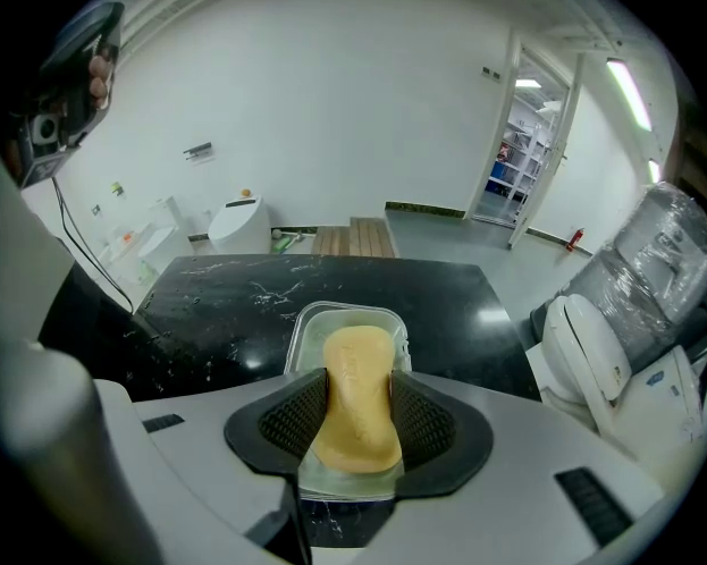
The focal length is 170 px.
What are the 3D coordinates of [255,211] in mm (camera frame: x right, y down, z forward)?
(-805, -589, 1261)

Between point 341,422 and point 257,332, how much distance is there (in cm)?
11.0

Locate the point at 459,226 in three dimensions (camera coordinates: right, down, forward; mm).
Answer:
(1065, -577, 1535)

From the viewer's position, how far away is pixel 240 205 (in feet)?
4.27

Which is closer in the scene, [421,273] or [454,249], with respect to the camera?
[421,273]

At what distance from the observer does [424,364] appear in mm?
134

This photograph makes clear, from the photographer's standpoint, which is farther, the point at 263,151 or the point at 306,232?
the point at 306,232

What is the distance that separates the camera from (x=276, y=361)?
0.13m

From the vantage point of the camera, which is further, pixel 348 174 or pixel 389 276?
pixel 348 174

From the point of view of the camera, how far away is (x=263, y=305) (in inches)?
6.59

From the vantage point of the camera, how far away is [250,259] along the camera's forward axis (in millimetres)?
219

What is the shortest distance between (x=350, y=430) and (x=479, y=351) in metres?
0.14

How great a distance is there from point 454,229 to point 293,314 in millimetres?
1766

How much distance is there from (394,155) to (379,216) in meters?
0.60

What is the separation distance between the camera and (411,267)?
0.22m

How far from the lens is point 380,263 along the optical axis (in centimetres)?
21.9

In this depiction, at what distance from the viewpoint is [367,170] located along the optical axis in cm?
138.0

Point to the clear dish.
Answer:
[341, 314]
